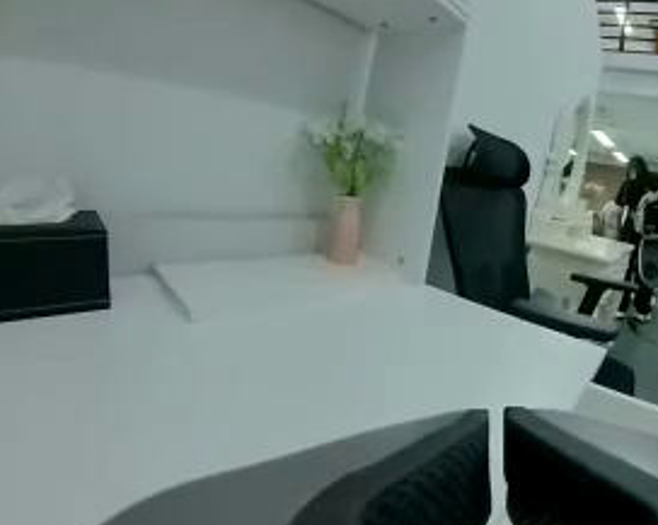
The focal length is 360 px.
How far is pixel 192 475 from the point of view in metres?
0.25

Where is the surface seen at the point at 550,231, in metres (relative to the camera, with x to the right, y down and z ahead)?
(1.080, -0.156, 1.580)

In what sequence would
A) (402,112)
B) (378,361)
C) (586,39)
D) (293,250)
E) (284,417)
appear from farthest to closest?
(586,39), (293,250), (402,112), (378,361), (284,417)

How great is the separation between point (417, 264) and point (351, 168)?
0.721ft

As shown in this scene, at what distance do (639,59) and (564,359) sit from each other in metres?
4.32

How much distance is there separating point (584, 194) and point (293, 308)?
7.379 ft

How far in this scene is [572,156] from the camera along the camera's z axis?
1.75m

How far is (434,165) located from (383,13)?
31.4 centimetres

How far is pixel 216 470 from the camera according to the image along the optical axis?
0.825 feet

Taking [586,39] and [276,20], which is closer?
[276,20]

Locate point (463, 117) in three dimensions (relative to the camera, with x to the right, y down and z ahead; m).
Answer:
(0.353, -0.418, 0.941)

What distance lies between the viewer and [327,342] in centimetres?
44.1

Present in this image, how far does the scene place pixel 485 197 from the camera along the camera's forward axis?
101.9 centimetres

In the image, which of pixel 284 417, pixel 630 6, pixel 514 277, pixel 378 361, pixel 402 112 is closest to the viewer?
pixel 284 417

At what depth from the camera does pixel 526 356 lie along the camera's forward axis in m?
0.42

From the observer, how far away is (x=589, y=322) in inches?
22.81

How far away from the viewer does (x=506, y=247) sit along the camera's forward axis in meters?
1.09

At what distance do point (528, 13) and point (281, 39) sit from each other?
3.234ft

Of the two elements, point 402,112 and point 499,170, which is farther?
point 499,170

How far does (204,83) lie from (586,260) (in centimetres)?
147.4

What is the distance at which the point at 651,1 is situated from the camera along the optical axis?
2.39 meters

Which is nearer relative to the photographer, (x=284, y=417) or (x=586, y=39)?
(x=284, y=417)

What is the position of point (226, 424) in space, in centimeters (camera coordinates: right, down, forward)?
(-8.7, 12.5, 29.9)
